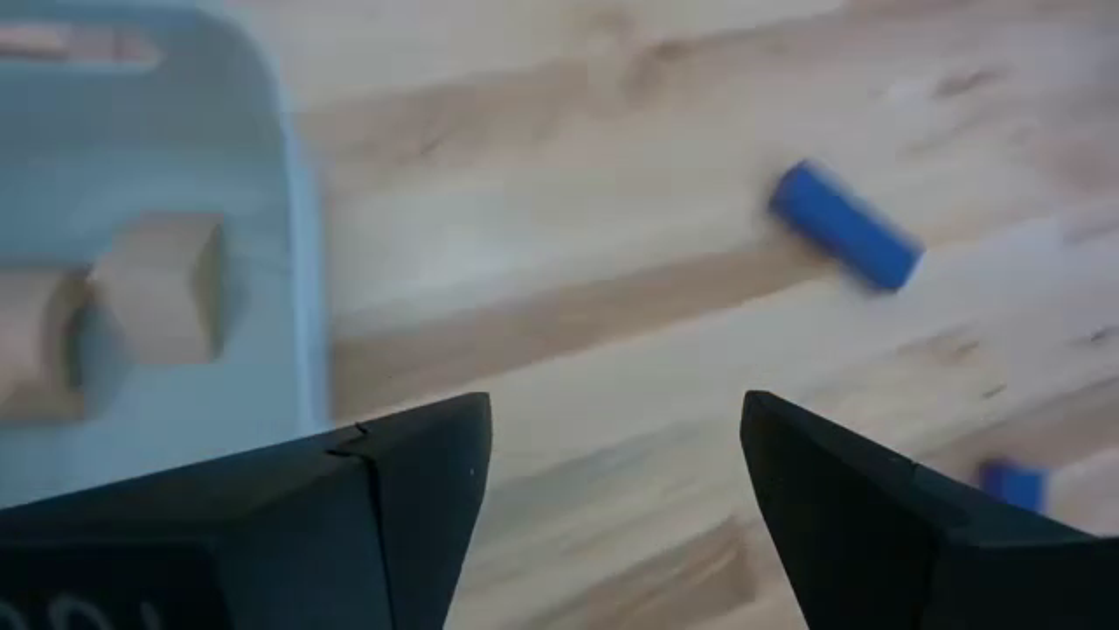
Question: Could you tell me the width of the dark blue block seen at (813, 203)?
Answer: Somewhere near 2.9 cm.

Question: How long is the dark blue block seen at (813, 203) physically?
Answer: That's around 7.9 cm.

Question: Guess how far the dark blue block seen at (813, 203) is from the lens.
Answer: Roughly 26.7 cm.

